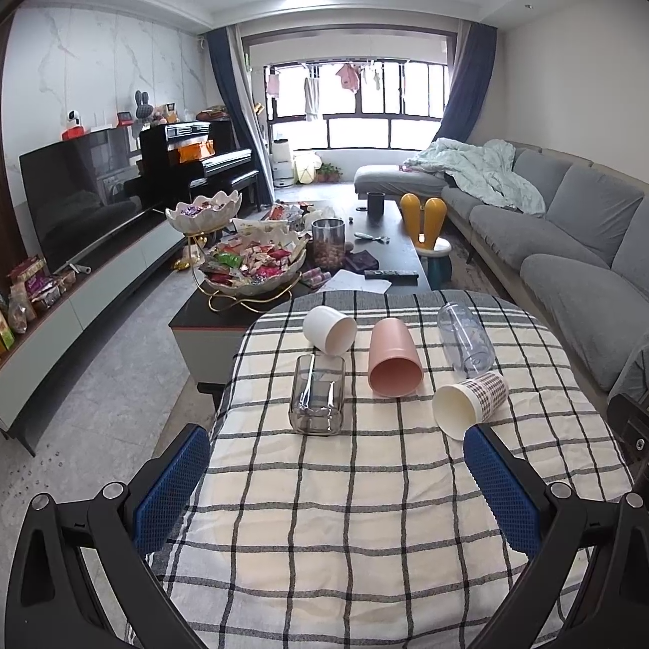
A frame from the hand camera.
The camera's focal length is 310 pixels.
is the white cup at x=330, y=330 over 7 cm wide yes
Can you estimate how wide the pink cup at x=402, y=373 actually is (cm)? 6.6 cm
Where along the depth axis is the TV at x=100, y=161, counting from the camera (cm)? 139.4 cm
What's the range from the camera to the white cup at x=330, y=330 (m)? 0.450 m
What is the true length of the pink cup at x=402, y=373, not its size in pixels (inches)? 4.7 in
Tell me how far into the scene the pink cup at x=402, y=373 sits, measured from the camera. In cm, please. 42.3 cm
